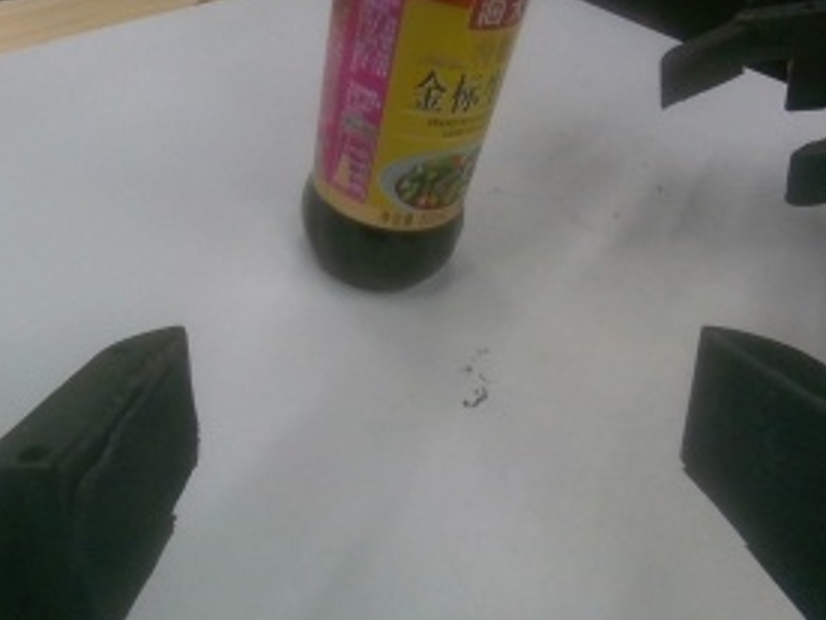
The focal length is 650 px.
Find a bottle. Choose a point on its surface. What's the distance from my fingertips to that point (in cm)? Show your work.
Where the fingertips would meet: pixel (436, 361), depth ≈ 11.2 cm
Bottle: pixel (402, 130), depth ≈ 20.8 cm
Ahead = object depth - fingertip depth = 20.8 - 11.2 = 9.6 cm
Right of the fingertips ≈ -0.2 cm
Down from the fingertips ≈ -6.8 cm
Straight-line distance = sqrt(ahead^2 + right^2 + down^2) = sqrt(9.6^2 + (-0.2)^2 + (-6.8)^2) = 11.8 cm
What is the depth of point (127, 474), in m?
0.07
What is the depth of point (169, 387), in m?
0.09
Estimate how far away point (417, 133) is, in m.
0.21
